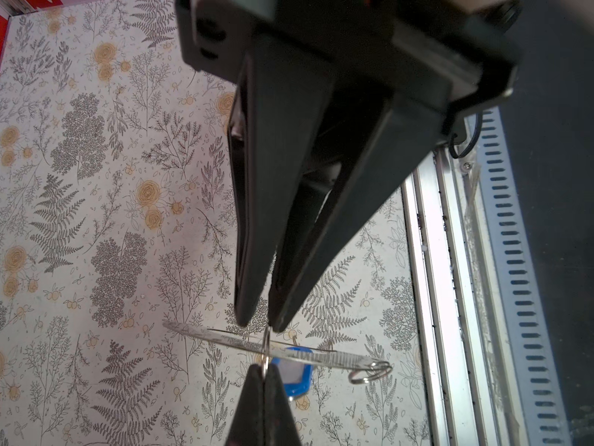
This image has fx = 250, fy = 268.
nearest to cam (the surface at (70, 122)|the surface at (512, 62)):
the surface at (512, 62)
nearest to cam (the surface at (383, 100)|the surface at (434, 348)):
the surface at (383, 100)
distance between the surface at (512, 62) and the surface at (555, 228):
37 centimeters
